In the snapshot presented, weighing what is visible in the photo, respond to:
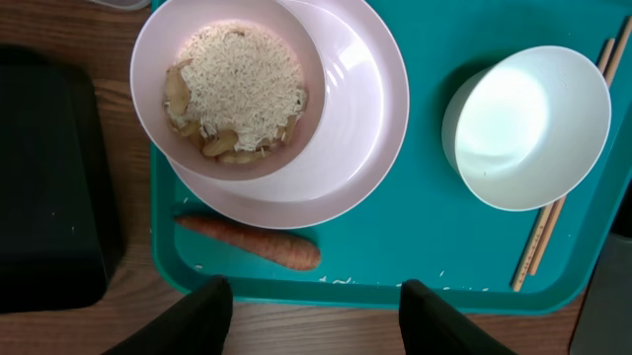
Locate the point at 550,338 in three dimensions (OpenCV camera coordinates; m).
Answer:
(0.265, 0.182, 0.359)

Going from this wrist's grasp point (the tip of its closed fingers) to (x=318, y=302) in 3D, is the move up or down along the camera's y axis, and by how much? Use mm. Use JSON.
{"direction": "down", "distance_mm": 80}

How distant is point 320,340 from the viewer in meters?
0.33

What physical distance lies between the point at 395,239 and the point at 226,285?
9.02 inches

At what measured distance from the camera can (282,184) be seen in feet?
0.88

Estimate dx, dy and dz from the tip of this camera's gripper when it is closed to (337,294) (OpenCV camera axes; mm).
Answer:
(20, 75, 205)

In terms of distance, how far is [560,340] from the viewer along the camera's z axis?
36.1 centimetres

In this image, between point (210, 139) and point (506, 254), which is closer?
point (210, 139)

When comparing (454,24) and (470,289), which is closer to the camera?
(454,24)

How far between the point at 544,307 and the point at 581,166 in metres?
0.17

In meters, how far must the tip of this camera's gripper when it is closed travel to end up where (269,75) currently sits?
0.17

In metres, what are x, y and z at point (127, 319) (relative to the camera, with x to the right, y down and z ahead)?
(-0.177, 0.133, 0.298)

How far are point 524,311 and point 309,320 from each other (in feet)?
0.72

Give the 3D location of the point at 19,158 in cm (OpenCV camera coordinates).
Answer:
(-22.9, -1.6, 24.5)

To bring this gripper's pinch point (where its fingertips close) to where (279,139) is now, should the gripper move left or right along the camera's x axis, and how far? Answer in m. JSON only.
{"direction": "left", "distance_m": 0.025}

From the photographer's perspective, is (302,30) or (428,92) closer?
(302,30)

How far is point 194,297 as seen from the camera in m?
0.08

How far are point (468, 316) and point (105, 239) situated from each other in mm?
352

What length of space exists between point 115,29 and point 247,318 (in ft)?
0.88

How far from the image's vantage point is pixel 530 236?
312 millimetres

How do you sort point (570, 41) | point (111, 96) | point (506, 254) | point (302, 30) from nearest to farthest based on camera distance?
point (302, 30) < point (111, 96) < point (570, 41) < point (506, 254)

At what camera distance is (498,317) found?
0.34 m

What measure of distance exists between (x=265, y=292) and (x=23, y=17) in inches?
10.84

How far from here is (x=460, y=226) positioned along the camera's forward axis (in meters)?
0.30

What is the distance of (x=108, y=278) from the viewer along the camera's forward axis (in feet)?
0.79

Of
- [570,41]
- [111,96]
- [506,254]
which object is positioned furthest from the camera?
[506,254]

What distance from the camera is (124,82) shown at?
0.24m
